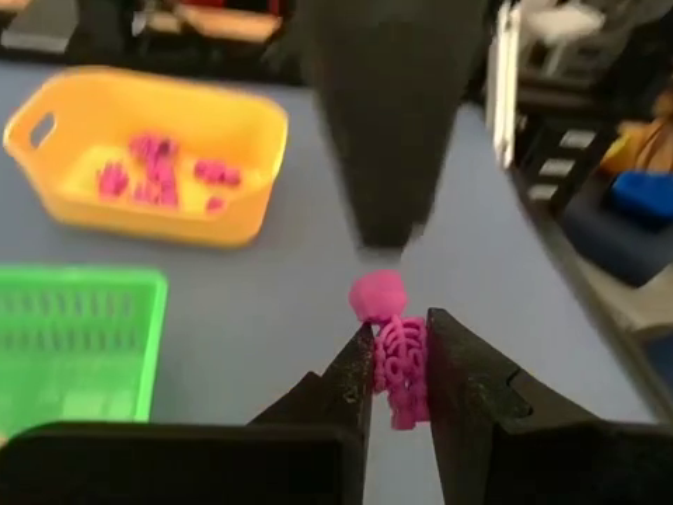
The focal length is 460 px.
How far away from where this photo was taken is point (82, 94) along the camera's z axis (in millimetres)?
307

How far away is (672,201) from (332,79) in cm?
120.7

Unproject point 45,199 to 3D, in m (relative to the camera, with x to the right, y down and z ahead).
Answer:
(-0.174, -0.031, 0.270)

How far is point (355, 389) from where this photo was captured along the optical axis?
0.221ft

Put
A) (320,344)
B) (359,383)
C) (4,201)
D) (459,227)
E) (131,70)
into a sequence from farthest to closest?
1. (131,70)
2. (459,227)
3. (4,201)
4. (320,344)
5. (359,383)

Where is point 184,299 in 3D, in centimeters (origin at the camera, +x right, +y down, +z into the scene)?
(-9.1, 2.8, 27.1)

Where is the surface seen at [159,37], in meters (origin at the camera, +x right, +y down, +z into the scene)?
(-0.176, -0.213, 0.449)

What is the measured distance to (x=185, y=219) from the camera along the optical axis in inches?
10.73

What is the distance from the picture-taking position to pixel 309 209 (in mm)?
348

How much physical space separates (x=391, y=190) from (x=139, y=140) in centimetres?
30.9

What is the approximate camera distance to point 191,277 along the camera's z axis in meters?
0.284

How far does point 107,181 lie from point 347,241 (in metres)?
0.170

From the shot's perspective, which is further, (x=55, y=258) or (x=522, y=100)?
(x=522, y=100)

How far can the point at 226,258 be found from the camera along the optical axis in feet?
0.981

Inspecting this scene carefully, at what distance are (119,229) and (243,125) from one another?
0.116m

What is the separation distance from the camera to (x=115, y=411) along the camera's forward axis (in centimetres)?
21.8

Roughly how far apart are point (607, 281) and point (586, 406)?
0.920 m

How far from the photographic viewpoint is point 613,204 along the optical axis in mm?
1045

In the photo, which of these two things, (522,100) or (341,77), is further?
(522,100)

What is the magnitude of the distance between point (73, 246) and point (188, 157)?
0.109 metres

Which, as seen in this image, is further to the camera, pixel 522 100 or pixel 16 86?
pixel 522 100

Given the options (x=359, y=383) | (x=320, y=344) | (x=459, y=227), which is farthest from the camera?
(x=459, y=227)

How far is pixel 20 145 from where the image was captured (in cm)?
25.9
